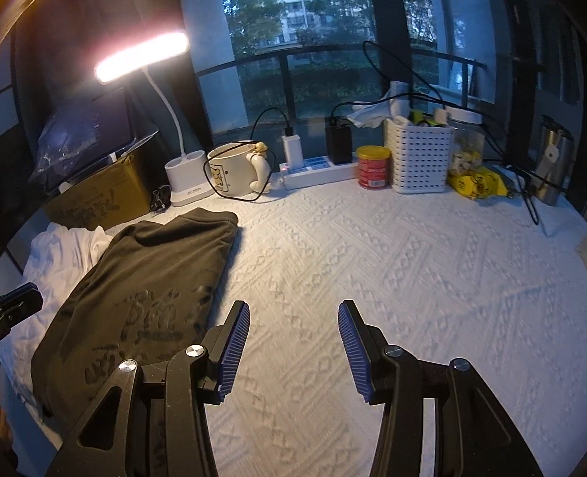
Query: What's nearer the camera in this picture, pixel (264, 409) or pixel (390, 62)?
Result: pixel (264, 409)
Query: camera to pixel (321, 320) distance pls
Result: 0.208 m
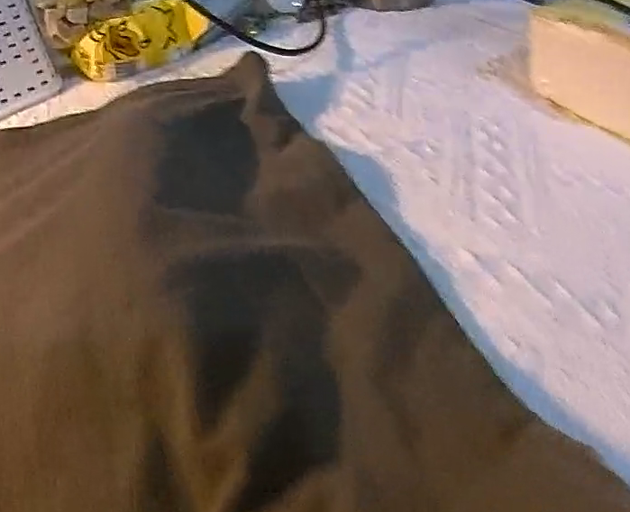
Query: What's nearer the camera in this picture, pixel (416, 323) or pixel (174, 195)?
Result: pixel (416, 323)
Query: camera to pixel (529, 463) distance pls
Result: 0.122 m
